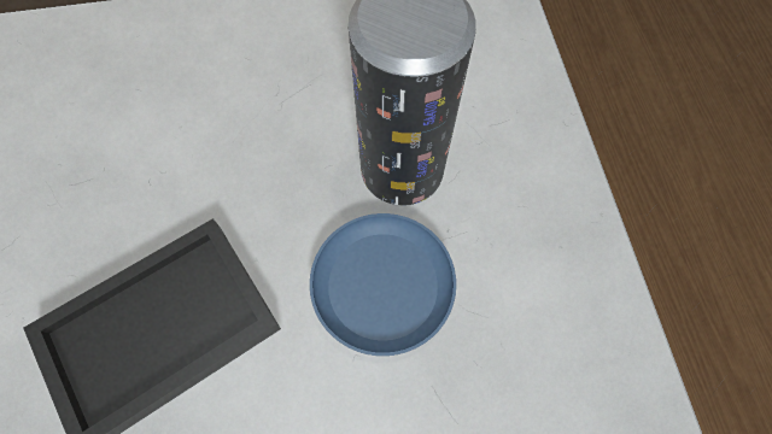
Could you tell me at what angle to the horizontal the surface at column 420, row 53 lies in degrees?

2

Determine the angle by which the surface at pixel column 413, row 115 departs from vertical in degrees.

0

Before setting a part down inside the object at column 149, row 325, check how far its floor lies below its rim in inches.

0.3

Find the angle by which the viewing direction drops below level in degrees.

67

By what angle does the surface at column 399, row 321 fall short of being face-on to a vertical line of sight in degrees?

0

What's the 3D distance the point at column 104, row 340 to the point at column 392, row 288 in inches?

6.4

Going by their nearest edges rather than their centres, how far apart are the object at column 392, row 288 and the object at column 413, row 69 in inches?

0.4

